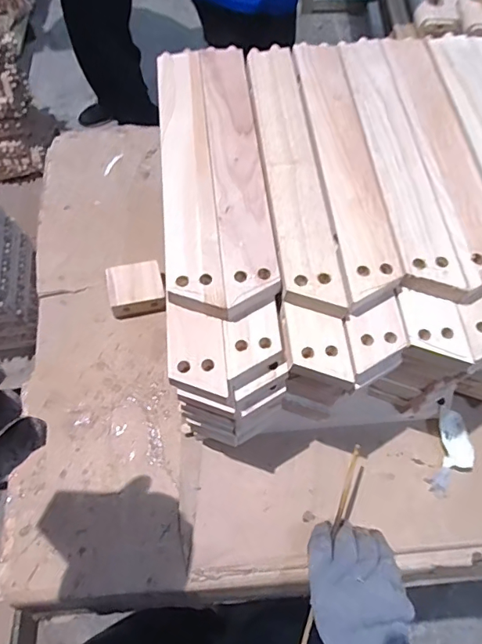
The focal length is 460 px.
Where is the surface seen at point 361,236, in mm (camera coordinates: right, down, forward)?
(96, -68, 366)

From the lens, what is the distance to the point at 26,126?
4.516ft

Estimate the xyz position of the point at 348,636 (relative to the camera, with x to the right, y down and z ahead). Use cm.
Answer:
(8.4, 24.6, 36.3)

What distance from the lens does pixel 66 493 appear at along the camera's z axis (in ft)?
1.555

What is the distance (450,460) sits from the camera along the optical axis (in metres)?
0.472

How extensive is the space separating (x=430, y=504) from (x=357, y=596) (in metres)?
0.138

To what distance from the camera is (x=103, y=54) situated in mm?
1384

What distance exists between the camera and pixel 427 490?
18.43 inches

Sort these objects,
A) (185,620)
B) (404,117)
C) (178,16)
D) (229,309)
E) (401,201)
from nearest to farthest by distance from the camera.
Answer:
(229,309) → (401,201) → (404,117) → (185,620) → (178,16)

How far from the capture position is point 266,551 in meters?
0.444

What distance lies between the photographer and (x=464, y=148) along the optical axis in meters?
0.404

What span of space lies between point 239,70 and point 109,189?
0.882ft

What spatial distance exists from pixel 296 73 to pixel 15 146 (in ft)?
4.038

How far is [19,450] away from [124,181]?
0.484 m

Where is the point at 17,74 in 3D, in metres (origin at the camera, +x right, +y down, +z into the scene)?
(-0.612, -0.677, 1.268)

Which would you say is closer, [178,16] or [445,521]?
[445,521]

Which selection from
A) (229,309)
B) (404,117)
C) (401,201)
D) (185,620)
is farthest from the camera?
(185,620)

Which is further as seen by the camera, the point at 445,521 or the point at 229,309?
the point at 445,521

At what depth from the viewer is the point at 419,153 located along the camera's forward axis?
0.403 metres

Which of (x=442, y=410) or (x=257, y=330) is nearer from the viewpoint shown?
(x=257, y=330)

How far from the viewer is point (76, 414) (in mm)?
506

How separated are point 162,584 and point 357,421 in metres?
0.249

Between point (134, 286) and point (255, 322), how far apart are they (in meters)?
0.232
